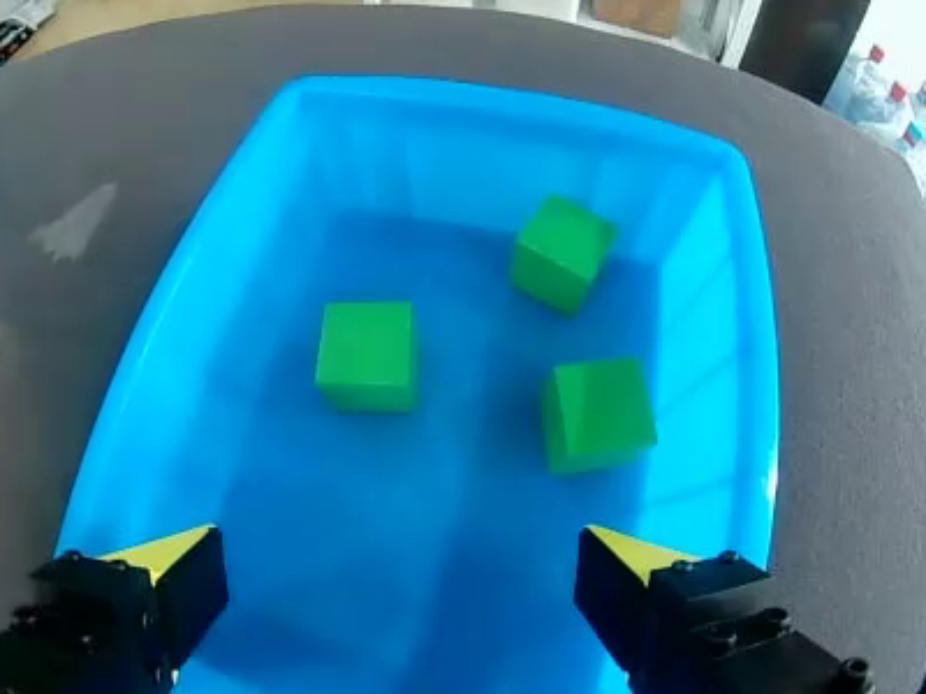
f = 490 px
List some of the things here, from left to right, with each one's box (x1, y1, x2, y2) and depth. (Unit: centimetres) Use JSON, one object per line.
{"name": "green cube", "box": [315, 303, 417, 412], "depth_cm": 15.2}
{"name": "green cube", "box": [512, 197, 616, 315], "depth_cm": 16.1}
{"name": "green cube", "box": [542, 359, 657, 474], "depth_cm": 13.7}

